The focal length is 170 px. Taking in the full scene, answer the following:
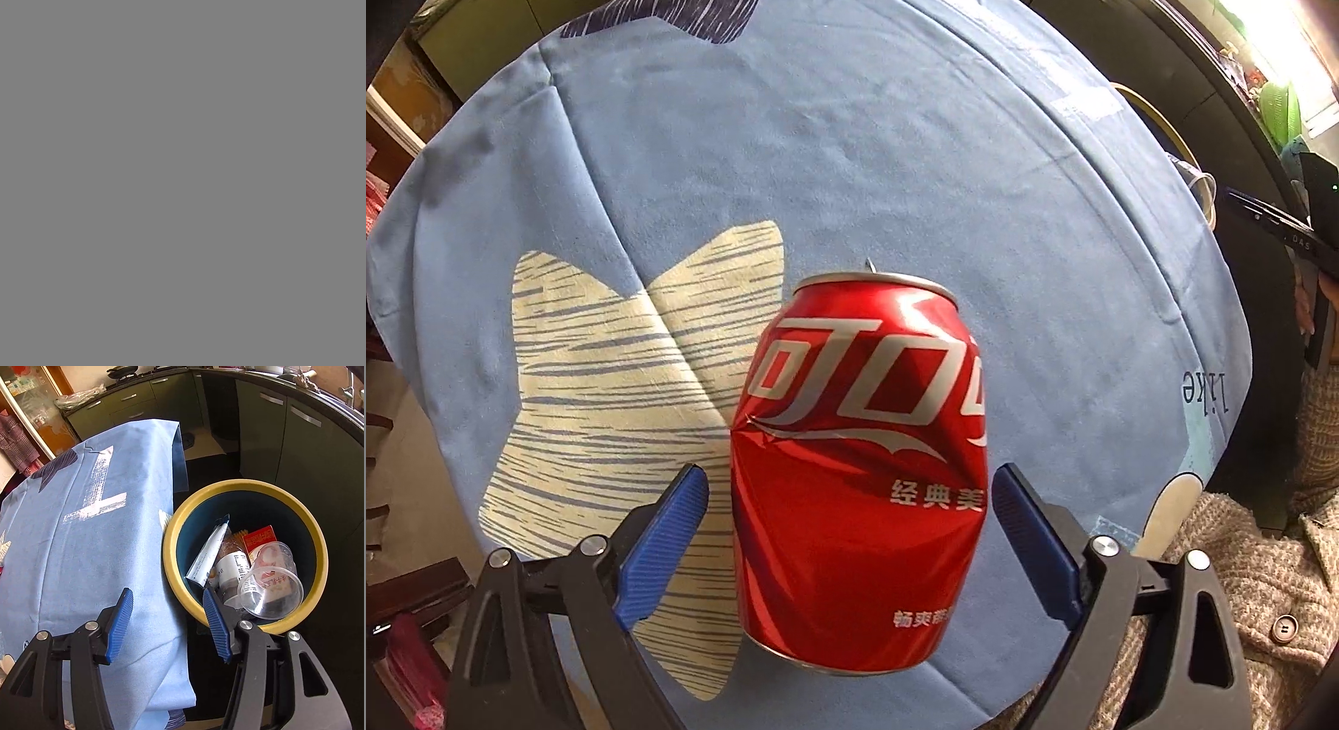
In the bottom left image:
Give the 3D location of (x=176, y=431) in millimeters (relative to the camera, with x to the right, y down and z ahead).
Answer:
(-7, -313, 389)

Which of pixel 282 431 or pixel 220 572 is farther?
pixel 282 431

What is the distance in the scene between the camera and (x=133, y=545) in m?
0.178

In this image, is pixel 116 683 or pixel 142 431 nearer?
pixel 116 683

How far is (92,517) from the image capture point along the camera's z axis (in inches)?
8.40

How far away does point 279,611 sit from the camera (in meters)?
0.184

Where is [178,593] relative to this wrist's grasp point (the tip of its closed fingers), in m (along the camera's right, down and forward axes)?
(0.008, 0.012, 0.060)

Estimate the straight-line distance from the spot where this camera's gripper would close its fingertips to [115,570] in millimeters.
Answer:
71

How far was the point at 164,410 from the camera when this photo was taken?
125.8cm

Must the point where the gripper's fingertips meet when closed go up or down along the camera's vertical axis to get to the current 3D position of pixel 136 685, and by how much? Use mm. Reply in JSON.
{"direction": "down", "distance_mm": 84}

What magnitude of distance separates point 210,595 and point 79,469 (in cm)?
36.5

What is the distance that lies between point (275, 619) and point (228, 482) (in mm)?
209

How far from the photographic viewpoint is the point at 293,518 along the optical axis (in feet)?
0.751

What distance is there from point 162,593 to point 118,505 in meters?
0.126

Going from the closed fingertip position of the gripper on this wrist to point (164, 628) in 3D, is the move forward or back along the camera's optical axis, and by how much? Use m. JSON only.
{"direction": "forward", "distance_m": 0.039}

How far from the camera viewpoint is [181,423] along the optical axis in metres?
1.435

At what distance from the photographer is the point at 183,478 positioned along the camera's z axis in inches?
20.81

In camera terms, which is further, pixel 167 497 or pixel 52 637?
pixel 167 497

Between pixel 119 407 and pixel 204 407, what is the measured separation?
78.2 centimetres

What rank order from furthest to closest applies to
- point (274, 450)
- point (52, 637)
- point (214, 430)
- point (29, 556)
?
point (214, 430) > point (274, 450) > point (29, 556) > point (52, 637)

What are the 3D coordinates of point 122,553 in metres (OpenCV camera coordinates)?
(-0.063, 0.006, 0.176)

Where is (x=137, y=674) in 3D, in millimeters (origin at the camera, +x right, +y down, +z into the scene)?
(-37, 111, 119)

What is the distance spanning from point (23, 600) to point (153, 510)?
0.247 metres

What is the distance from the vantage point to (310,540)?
0.201 m

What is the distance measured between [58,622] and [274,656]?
21.0 cm

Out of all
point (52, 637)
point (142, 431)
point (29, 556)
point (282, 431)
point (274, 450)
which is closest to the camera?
point (52, 637)

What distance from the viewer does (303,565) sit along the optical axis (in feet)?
0.705
